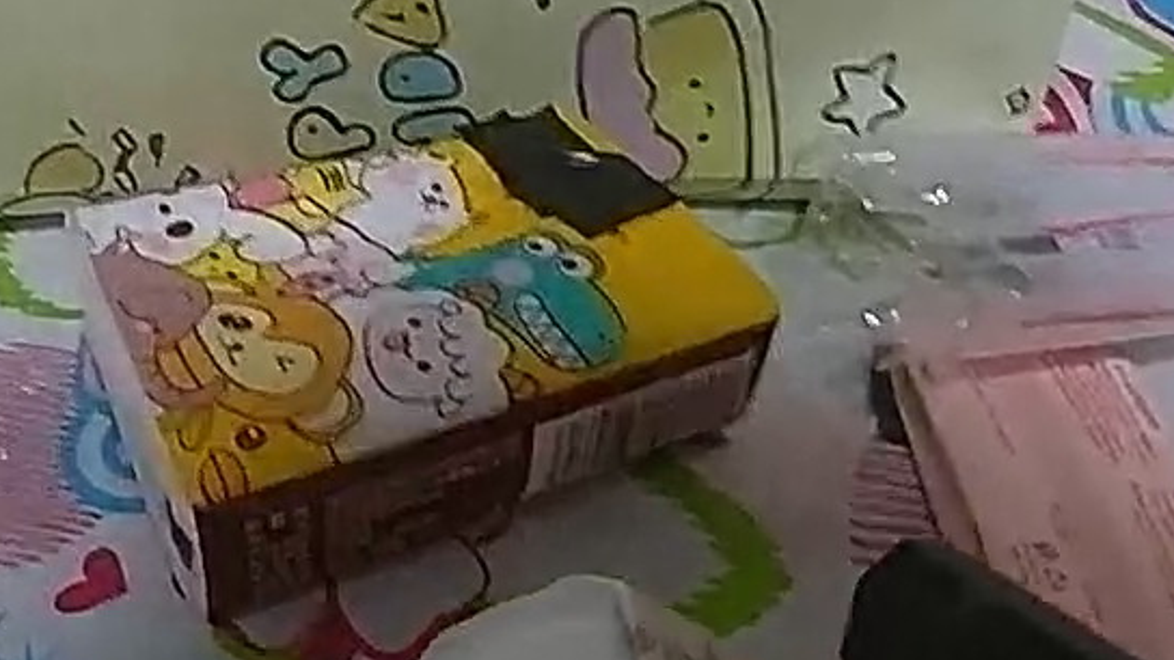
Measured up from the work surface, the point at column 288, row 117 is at 2 cm.
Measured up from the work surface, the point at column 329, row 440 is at 2 cm.
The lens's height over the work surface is 12 cm.
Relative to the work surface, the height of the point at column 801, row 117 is 2 cm.
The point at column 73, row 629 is 0 cm above the work surface.
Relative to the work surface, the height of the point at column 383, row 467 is 2 cm.
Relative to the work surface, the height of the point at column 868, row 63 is 3 cm.
